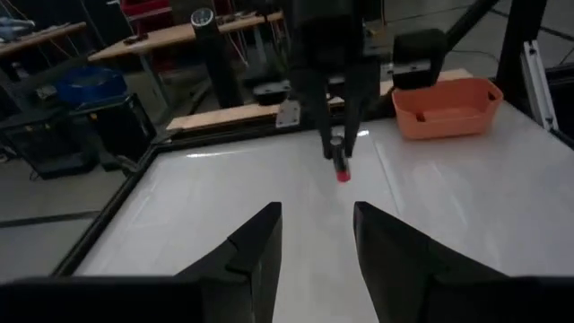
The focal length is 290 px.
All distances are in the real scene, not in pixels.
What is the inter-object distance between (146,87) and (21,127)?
1475 millimetres

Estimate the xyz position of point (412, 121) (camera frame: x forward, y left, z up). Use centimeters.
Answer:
(48.1, -20.5, 7.1)

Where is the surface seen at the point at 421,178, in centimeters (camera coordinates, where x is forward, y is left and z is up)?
(42.8, -19.5, -2.1)

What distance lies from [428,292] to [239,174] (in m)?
0.489

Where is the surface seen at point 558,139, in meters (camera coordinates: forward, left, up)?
(0.426, -0.400, 0.036)

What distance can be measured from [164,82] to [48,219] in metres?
1.998

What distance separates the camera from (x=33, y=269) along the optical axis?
64.58 inches

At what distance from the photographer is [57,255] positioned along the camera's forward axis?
1.700 m

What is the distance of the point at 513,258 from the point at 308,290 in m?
0.221

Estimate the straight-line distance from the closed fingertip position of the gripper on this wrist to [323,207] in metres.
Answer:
0.319

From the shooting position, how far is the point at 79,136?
2349 mm

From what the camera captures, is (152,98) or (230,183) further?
(152,98)

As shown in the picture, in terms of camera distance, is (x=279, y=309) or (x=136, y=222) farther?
(x=136, y=222)

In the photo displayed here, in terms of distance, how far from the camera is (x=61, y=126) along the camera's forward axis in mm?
2290

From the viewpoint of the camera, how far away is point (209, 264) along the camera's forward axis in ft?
0.202

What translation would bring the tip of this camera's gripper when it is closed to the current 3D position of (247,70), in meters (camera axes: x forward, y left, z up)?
(0.174, 0.051, 0.111)

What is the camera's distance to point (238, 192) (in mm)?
489

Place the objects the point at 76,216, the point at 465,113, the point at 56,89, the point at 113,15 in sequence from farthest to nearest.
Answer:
the point at 113,15
the point at 56,89
the point at 76,216
the point at 465,113

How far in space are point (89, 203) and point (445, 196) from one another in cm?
238.4

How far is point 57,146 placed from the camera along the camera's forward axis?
7.739ft

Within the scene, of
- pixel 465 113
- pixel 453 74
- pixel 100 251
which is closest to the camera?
pixel 100 251

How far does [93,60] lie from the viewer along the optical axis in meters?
2.731

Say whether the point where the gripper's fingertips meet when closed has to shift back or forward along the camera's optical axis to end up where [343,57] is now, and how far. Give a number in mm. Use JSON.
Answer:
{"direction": "forward", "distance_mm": 150}

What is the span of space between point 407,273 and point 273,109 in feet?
2.093

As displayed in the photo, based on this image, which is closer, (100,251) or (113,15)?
(100,251)

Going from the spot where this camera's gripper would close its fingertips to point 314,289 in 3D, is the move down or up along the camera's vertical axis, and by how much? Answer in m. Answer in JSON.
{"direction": "down", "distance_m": 0.121}

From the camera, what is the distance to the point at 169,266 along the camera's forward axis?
1.285 feet
